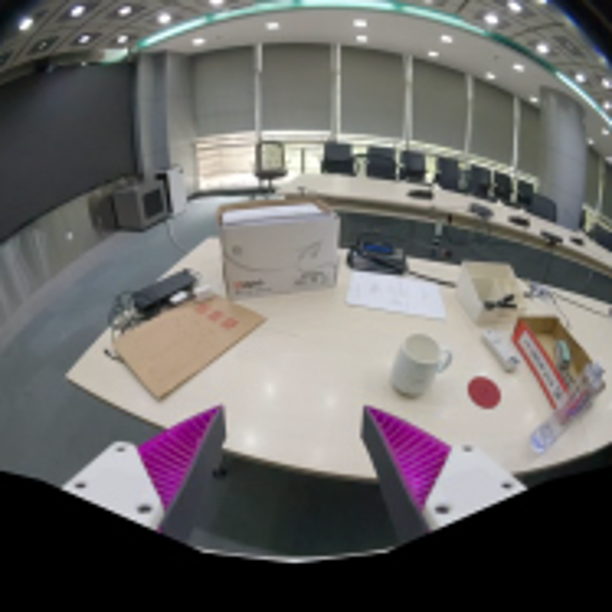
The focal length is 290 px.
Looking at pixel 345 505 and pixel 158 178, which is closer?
pixel 345 505

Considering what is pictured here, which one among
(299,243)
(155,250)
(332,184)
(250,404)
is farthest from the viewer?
(155,250)

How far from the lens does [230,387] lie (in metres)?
0.541

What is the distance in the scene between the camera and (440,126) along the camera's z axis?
4234mm

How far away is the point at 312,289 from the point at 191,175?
16.115 ft

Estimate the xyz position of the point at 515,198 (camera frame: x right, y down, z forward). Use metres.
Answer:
(4.682, -2.365, 4.678)

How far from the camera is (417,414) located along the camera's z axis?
49.5 centimetres

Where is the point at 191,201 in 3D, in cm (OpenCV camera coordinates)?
(-208.6, -191.8, 469.1)

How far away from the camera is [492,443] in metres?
0.417

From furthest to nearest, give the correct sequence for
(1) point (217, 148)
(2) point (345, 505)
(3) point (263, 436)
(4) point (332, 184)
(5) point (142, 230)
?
1. (1) point (217, 148)
2. (5) point (142, 230)
3. (4) point (332, 184)
4. (2) point (345, 505)
5. (3) point (263, 436)

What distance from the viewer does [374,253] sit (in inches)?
38.72

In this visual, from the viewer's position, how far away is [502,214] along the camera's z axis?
197.8 centimetres

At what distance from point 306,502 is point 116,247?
3587 mm

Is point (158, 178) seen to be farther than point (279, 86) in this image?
No

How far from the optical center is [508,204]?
180.59 inches

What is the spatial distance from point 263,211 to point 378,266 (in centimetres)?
43.4

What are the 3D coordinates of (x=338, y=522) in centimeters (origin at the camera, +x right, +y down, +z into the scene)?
(14.5, 89.9, 92.8)

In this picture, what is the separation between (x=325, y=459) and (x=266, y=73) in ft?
18.255

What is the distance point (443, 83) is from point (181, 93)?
15.844ft

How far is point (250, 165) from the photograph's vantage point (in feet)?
15.841

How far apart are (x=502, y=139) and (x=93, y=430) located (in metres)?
7.420

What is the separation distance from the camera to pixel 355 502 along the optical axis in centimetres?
100.5

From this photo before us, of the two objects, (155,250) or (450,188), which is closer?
(155,250)
